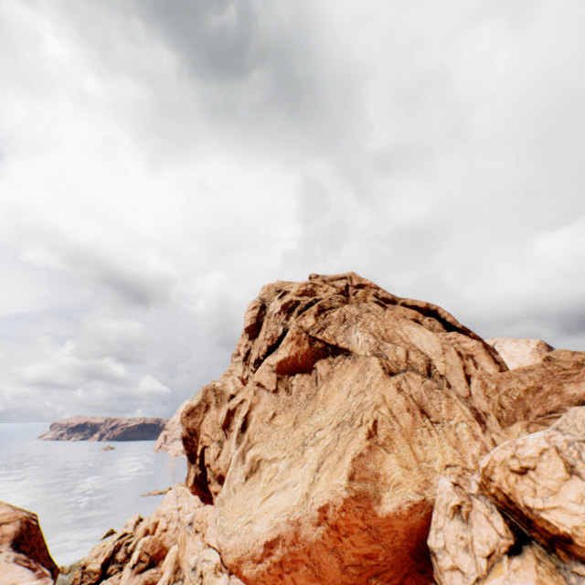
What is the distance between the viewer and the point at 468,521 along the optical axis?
43.4 ft

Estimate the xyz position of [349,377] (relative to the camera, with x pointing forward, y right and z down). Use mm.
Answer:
(21719, 4242, 6346)

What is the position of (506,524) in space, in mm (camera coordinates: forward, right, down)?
(12539, 9189, 9933)

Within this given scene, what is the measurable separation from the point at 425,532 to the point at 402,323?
15661 mm

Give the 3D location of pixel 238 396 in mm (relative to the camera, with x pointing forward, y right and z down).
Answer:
(23062, -4288, 8180)

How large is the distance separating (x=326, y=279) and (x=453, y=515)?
26204 mm

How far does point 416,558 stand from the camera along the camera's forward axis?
14.5 m

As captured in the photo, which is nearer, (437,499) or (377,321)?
(437,499)

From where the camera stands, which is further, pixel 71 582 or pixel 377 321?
pixel 71 582

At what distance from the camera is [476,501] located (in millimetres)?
13906

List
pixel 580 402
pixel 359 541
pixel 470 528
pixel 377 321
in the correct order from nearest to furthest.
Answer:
1. pixel 470 528
2. pixel 359 541
3. pixel 580 402
4. pixel 377 321

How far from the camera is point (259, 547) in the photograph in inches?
562

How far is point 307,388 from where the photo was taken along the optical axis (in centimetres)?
2312

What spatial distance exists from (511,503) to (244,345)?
72.2 ft

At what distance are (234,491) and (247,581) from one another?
14.1 ft

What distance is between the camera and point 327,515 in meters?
14.4

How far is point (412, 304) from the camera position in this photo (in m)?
34.1

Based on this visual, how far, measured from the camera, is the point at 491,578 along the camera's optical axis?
37.2 feet

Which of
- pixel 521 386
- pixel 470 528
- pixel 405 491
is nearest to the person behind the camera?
pixel 470 528

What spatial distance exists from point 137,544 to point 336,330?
1847 inches

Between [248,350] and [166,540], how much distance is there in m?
37.7

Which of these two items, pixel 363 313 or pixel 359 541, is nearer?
pixel 359 541

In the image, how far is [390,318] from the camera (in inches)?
1077
